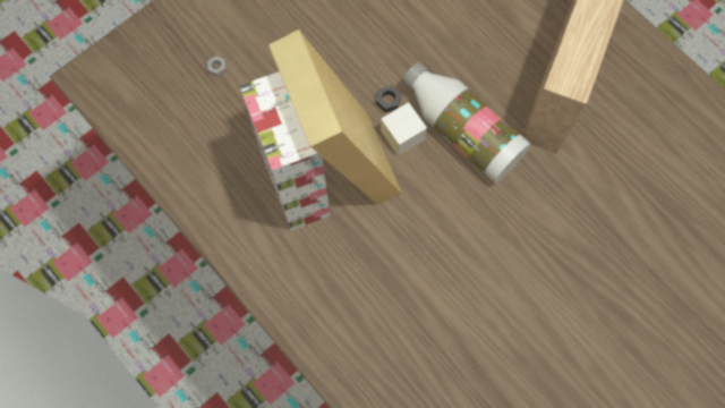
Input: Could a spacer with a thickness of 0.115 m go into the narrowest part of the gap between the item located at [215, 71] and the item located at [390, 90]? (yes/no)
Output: yes
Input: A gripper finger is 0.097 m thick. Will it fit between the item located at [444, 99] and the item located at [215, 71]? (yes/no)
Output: yes
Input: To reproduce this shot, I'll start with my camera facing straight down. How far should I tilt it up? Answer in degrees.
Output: 18°
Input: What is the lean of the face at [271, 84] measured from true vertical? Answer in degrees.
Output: 90°
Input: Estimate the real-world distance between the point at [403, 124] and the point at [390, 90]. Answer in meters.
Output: 0.058 m
